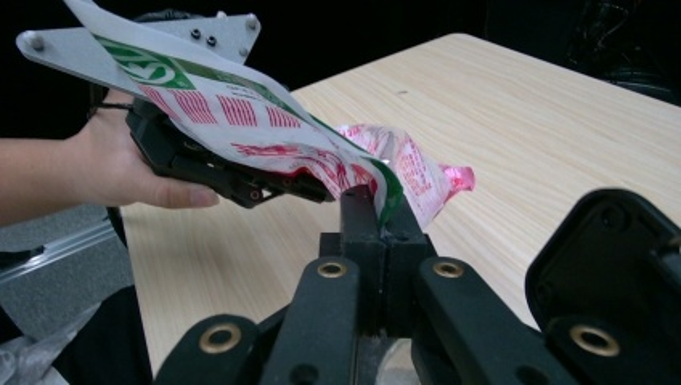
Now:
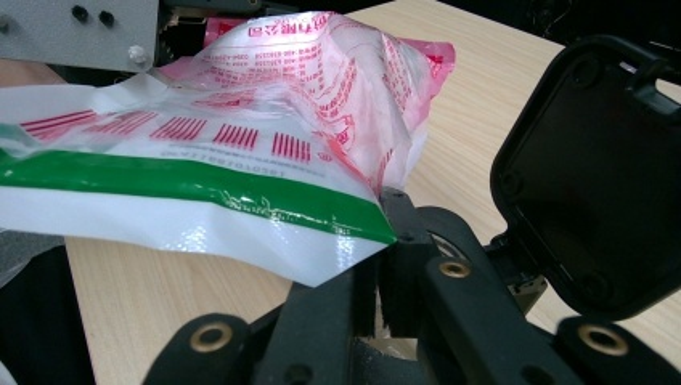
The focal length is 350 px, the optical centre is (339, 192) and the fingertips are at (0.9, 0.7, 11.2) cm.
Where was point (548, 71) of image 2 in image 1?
[576, 207]
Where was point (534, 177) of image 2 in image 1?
[567, 293]
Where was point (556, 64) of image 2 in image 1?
[582, 205]
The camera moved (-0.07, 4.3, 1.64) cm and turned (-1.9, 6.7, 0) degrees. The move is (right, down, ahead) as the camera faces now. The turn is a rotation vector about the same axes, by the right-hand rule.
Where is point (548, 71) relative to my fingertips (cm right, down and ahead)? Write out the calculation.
Same point in image 1: (576, 207)
Lens distortion: small
With the camera's turn undone = (576, 207) rotated by (1.9, -6.7, 0) degrees = (520, 195)
Shift in y = 195 - 71 = 124 px
Pixels from centre = 195 - 192 = 3 px
Depth = (focal length × move down - pixels from centre × move ahead) / shift = (350 × 4.3 - 3 × 1.64) / 124 = (1505 - 4.92) / 124 = 1500.08 / 124 = 12.1 cm
Right of the camera = (x - centre x) × depth / focal length = (548 - 339) × 12.1 / 350 = 7.2 cm
Down from the camera = (y - centre y) × depth / focal length = (71 - 192) × 12.1 / 350 = -4.2 cm
From the fingertips = (right, down, depth) - fingertips = (7.2, -4.2, 12.1) - (0.9, 0.7, 11.2) = (6.3, -4.9, 0.9) cm
Between the fingers? no
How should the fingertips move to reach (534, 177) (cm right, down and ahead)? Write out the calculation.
Same point in image 1: (567, 293)
Lens distortion: small
With the camera's turn undone = (567, 293) rotated by (1.9, -6.7, 0) degrees = (511, 274)
Shift in y = 274 - 177 = 97 px
Pixels from centre = 274 - 192 = 82 px
Depth = (focal length × move down - pixels from centre × move ahead) / shift = (350 × 4.3 - 82 × 1.64) / 97 = (1505 - 134.48) / 97 = 1370.52 / 97 = 14.1 cm
Right of the camera = (x - centre x) × depth / focal length = (534 - 339) × 14.1 / 350 = 7.9 cm
Down from the camera = (y - centre y) × depth / focal length = (177 - 192) × 14.1 / 350 = -0.6 cm
From the fingertips = (right, down, depth) - fingertips = (7.9, -0.6, 14.1) - (0.9, 0.7, 11.2) = (7.0, -1.3, 2.9) cm
Between the fingers? no
